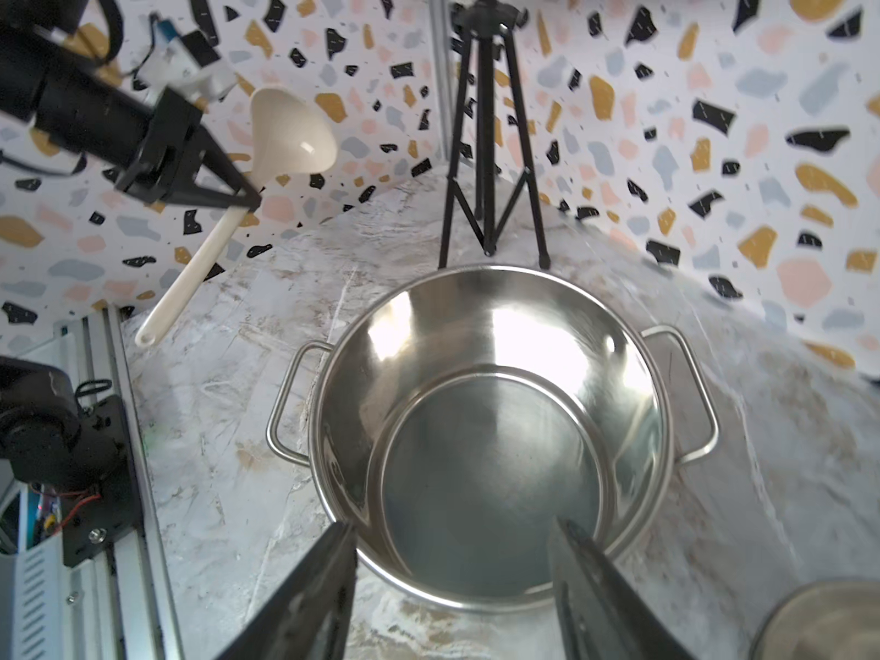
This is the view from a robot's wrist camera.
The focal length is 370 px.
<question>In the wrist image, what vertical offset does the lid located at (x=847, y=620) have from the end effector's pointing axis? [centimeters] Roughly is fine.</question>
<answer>25 down</answer>
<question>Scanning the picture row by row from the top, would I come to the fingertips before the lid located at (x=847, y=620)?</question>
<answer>yes</answer>
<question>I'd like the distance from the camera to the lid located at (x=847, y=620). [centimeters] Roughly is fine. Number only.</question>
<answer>31</answer>
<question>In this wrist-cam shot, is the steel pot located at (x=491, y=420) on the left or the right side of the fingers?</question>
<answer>right</answer>
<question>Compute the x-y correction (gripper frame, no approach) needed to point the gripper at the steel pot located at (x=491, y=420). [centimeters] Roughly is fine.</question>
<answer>4 right; 20 down</answer>
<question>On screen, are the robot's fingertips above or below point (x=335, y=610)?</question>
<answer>above</answer>
